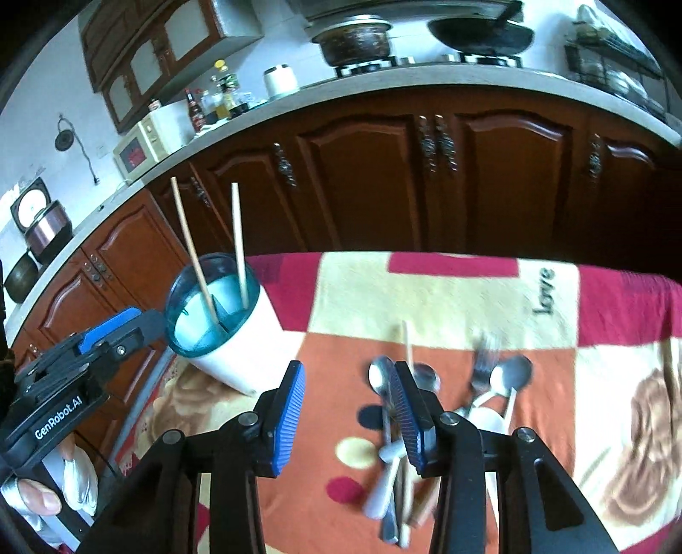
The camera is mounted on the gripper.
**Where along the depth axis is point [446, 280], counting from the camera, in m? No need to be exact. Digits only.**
0.29

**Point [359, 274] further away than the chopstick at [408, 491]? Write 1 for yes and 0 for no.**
1

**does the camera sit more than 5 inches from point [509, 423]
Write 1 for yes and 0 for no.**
1

